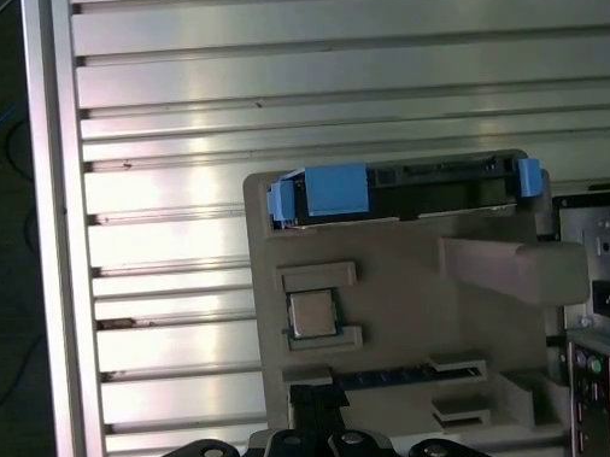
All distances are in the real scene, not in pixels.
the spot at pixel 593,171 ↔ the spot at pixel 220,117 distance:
11.5 inches
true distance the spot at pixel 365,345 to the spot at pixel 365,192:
7.4 inches
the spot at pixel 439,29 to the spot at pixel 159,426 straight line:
14.6 inches
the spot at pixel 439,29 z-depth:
14.5 inches
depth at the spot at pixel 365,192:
8.0 inches
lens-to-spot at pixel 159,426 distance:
14.1 inches
